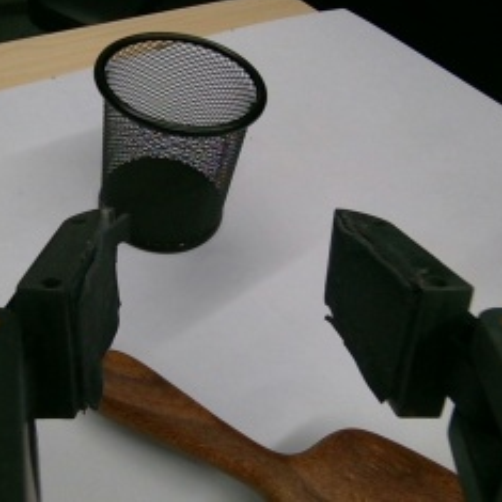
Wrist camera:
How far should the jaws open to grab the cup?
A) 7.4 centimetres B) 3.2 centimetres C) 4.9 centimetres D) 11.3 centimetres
A
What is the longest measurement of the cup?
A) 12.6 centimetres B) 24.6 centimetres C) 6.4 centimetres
A
